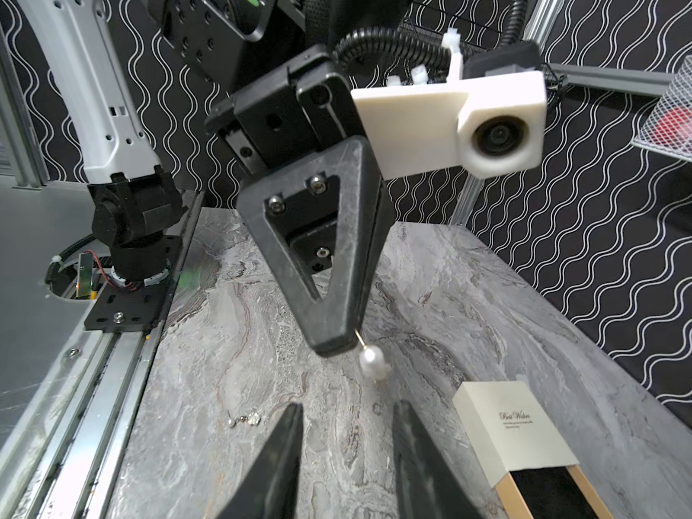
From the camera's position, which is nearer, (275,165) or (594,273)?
(275,165)

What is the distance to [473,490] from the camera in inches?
2.45

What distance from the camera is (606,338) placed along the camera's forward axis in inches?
21.53

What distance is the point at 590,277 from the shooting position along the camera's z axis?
1.884 feet

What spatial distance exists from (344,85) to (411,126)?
0.04 m

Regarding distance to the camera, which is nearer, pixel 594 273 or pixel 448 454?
pixel 448 454

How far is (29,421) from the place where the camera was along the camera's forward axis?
0.27 metres

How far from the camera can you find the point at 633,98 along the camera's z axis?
0.51 meters

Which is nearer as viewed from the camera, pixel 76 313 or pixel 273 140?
pixel 273 140

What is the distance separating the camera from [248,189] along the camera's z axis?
14.9 centimetres

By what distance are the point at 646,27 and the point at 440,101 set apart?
0.66m

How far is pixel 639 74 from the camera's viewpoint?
0.47 metres

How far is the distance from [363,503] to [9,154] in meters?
0.79

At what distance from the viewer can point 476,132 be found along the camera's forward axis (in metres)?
0.14

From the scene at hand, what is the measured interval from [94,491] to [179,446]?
0.06 meters

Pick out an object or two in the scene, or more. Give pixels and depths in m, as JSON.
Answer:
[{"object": "jewelry box", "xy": [509, 422], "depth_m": 0.325}]

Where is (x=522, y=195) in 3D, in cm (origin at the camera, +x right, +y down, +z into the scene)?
(44.5, -15.1, 72.1)

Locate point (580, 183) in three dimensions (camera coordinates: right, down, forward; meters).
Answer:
(0.491, -0.148, 0.595)
